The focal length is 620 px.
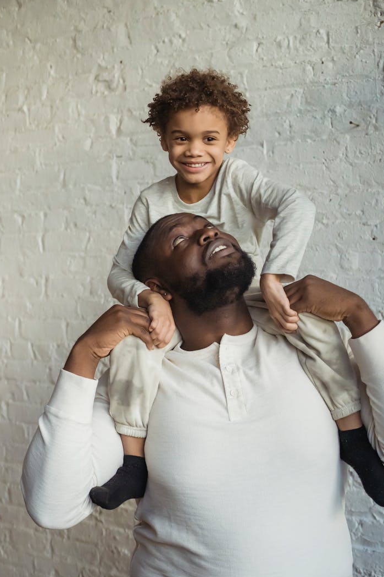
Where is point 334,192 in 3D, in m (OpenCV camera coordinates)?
(0.53, -0.36, 2.31)

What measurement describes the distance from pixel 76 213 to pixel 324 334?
1669 millimetres

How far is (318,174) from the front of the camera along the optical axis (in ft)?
7.67

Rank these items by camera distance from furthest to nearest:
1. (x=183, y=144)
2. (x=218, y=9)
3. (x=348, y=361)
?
1. (x=218, y=9)
2. (x=183, y=144)
3. (x=348, y=361)

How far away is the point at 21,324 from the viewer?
2920mm

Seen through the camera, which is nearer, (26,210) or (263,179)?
(263,179)

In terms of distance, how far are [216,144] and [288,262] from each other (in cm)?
44

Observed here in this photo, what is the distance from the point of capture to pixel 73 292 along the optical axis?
2782 millimetres

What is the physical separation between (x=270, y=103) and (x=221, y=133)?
0.81 meters

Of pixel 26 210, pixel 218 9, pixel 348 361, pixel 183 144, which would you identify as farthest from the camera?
pixel 26 210

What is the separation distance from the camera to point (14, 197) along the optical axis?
2.96 metres

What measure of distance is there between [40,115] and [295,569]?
231 centimetres

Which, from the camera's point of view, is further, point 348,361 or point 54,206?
point 54,206

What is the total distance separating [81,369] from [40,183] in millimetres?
1685

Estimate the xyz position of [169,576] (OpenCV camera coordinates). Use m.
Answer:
(-0.05, 0.65, 1.39)

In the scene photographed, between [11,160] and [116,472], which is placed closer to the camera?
[116,472]

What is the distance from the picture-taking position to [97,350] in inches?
56.9

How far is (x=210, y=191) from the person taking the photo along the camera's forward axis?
176 cm

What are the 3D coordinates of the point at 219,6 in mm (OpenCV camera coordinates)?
(110, -1132, 2490)

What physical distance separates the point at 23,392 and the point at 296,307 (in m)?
1.86

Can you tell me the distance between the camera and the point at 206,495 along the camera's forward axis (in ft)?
4.42

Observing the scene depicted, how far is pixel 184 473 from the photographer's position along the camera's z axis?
1367 millimetres

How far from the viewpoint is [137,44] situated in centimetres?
267
